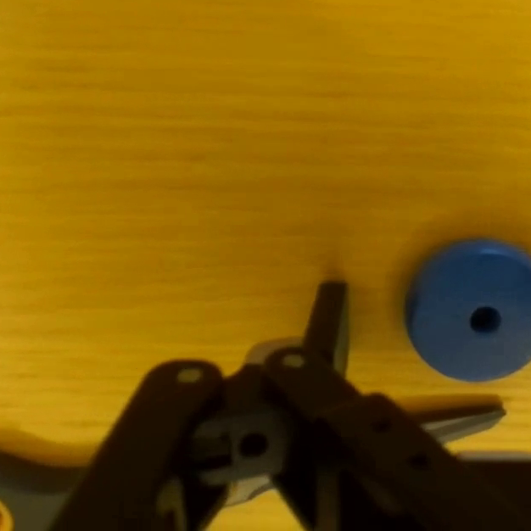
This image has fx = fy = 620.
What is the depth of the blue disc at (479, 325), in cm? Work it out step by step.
Real size ≈ 3.8 cm
Endpoints: (479, 238), (479, 381)
Apparent size = 381 - 238 = 143 px
Distance = focal length * real size / apparent size = 620 * 3.8 / 143 = 16.5 cm
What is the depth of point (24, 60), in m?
0.14
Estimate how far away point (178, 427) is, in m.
0.10
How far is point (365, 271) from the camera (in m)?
0.16
